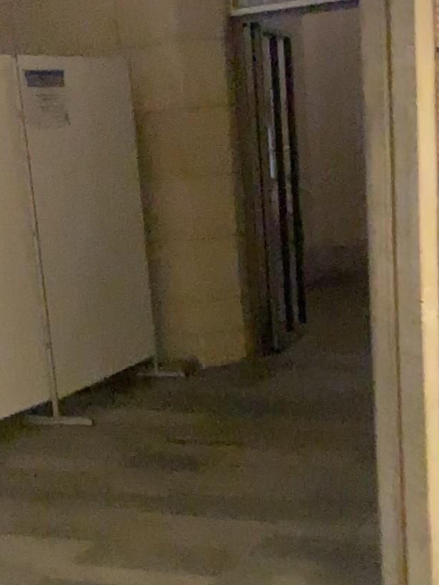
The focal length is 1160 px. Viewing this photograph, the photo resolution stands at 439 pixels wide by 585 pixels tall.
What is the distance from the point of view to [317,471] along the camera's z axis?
16.2ft

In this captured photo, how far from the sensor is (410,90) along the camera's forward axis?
2.52 m

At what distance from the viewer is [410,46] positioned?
251 cm

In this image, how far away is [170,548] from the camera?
164 inches
